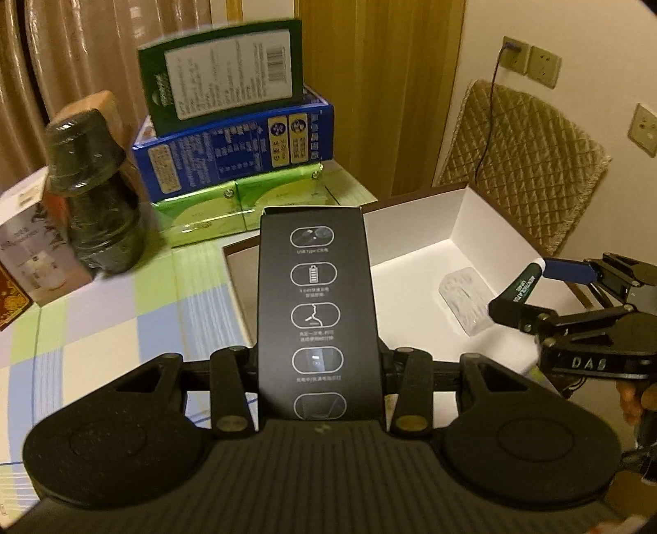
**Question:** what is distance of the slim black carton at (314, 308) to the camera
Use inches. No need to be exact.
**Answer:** 4 in

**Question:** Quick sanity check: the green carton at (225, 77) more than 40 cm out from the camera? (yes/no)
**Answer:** no

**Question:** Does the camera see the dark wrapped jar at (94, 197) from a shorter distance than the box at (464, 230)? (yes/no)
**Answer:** yes

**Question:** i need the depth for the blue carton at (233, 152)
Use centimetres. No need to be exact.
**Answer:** 38 cm

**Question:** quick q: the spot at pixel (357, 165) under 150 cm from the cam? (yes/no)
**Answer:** yes

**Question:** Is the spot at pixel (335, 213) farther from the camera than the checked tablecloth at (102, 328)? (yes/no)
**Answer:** no

